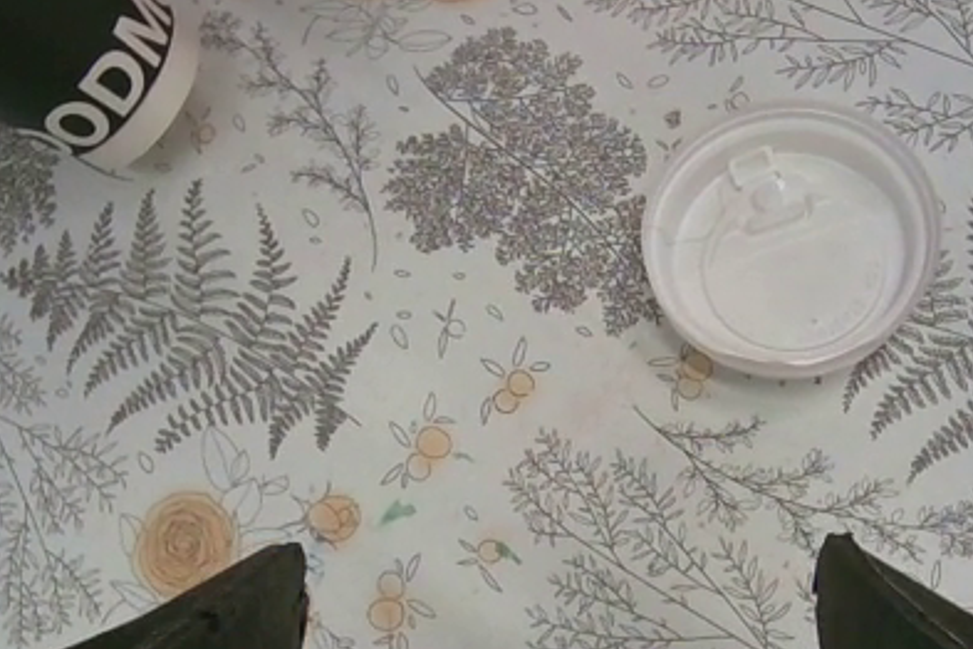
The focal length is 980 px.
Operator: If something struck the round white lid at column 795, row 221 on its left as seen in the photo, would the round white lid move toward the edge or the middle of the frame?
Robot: the edge
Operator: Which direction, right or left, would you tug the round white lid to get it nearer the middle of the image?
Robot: left
